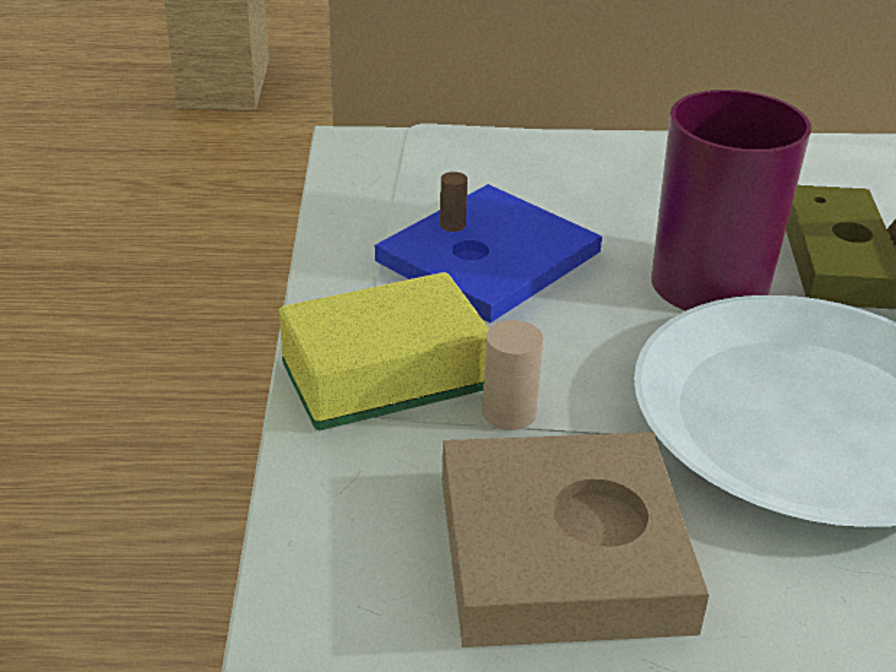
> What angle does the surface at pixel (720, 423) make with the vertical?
90°
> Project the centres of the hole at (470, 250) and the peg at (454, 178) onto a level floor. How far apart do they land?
1.3 inches
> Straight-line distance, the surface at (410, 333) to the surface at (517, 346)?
2.5 inches
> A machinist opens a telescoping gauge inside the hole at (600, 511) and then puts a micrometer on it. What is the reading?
1.8 inches
